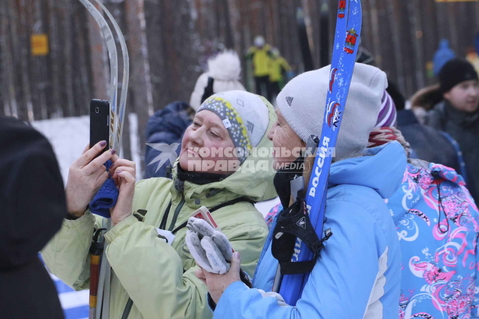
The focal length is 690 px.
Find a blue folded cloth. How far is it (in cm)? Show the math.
Pixel: (105, 196)
Opposite edges: (99, 215), (112, 163)
Span in pixels = sqrt((112 - 99)^2 + (215 - 163)^2) = 54 px
Real span ≈ 11.5 cm
Distance from the camera = focal length * real span / span in pixels = 690 * 11.5 / 54 = 146.9 cm
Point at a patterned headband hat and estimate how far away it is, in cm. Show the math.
Pixel: (240, 118)
Opposite edges: (220, 94), (260, 140)
Span in pixels = sqrt((260 - 220)^2 + (140 - 94)^2) = 61 px
Real span ≈ 15.8 cm
Distance from the camera = focal length * real span / span in pixels = 690 * 15.8 / 61 = 178.7 cm
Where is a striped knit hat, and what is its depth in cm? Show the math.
Pixel: (386, 112)
Opposite edges: (385, 125), (387, 92)
Span in pixels = sqrt((387 - 385)^2 + (125 - 92)^2) = 33 px
Real span ≈ 9.1 cm
Distance from the camera = focal length * real span / span in pixels = 690 * 9.1 / 33 = 190.3 cm
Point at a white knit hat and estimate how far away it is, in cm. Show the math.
Pixel: (313, 103)
Opposite edges: (278, 107), (381, 104)
Span in pixels = sqrt((381 - 278)^2 + (107 - 104)^2) = 103 px
Real span ≈ 20.7 cm
Distance from the camera = focal length * real span / span in pixels = 690 * 20.7 / 103 = 138.7 cm
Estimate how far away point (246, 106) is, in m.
1.764
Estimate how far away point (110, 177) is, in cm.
150.1
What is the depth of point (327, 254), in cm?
123.6
